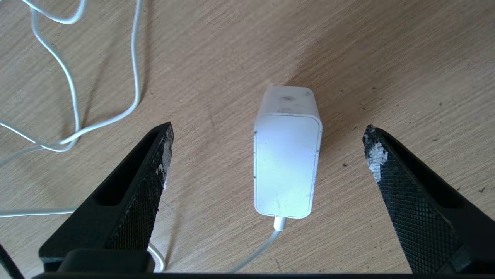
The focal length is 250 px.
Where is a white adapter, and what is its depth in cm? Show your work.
Location: (287, 125)
Edges: (254, 155), (317, 161)
Apparent size = √((317 − 254)² + (161 − 155)²) = 63 px
Real size ≈ 2.8 cm
Distance = focal length × real size ÷ apparent size = 250 × 2.8 ÷ 63 = 11.1 cm
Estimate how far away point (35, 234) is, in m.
0.211
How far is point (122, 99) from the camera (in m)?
0.173
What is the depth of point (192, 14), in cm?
15.6
